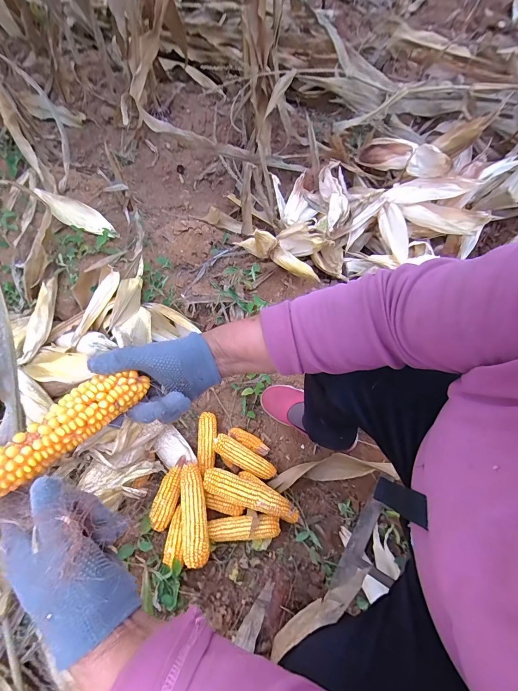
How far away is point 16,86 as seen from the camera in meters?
1.483

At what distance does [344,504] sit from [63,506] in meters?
0.671

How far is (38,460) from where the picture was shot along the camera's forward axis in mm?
251

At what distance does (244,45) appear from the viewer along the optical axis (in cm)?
109.0

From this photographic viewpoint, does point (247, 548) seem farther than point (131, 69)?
No

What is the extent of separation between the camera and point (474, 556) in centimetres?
24.4

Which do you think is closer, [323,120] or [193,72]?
[323,120]

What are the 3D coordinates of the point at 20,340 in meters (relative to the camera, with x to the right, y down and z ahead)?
(-0.595, -0.012, 0.787)

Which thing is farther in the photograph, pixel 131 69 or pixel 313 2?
pixel 313 2

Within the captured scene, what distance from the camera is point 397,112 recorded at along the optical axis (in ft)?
3.571

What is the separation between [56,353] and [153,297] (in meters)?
0.271

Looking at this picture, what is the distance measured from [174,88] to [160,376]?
5.633 feet

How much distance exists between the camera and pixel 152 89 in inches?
55.65

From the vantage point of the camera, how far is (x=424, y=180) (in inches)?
33.54

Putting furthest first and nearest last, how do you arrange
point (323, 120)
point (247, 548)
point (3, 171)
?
point (323, 120) > point (3, 171) > point (247, 548)

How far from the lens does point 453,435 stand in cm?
29.5

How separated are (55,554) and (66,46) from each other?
218.1cm

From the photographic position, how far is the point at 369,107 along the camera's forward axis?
0.997 m

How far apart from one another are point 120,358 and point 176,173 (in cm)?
129.6

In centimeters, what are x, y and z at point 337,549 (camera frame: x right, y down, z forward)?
(17.8, 46.0, 71.2)

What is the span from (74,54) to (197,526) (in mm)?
2117

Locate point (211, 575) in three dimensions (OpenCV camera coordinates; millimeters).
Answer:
(-96, 463, 635)

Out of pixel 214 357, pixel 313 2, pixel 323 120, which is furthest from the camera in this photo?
pixel 313 2
